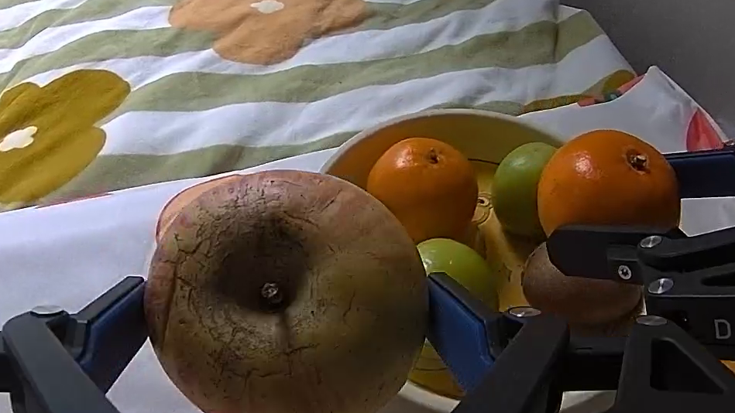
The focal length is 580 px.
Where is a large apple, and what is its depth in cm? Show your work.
Position in the image: (286, 289)
Edges: (145, 306), (426, 306)
Span in pixels = 426 − 145 = 281 px
Physical span ≈ 6.5 cm
Depth = focal length × physical span ÷ span in pixels = 580 × 6.5 ÷ 281 = 13.4 cm
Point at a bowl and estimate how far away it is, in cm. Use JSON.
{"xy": [483, 136], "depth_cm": 35.2}
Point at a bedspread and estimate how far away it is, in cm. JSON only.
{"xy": [229, 31], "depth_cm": 81.3}
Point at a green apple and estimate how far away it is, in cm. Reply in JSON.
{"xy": [513, 189], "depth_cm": 29.9}
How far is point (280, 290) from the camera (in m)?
0.124
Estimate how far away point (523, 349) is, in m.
0.085
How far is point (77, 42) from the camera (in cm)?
81.2
